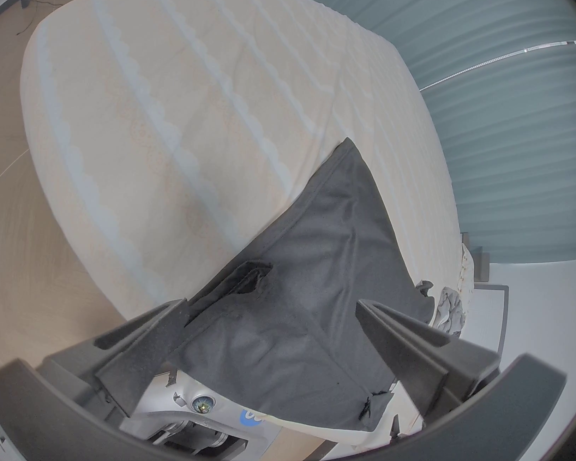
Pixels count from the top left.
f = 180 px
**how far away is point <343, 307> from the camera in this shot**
0.220 m.

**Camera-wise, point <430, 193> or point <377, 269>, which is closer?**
Point <377, 269>.

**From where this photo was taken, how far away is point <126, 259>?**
0.101 m.

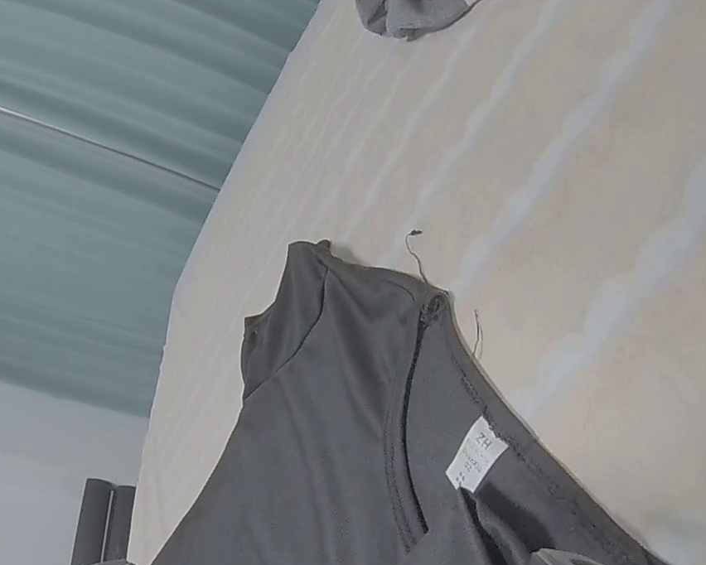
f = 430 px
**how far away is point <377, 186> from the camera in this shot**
0.353 m.

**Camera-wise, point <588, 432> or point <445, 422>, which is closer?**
Point <588, 432>.

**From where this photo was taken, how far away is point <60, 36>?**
1.255 m.

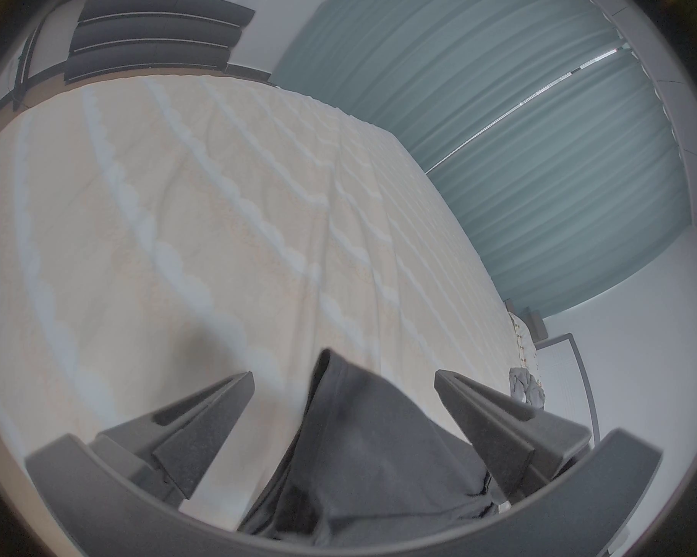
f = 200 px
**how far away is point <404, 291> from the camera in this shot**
0.255 m.

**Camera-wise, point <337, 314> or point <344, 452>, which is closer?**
Point <344, 452>.

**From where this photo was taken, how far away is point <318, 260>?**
0.171 m.

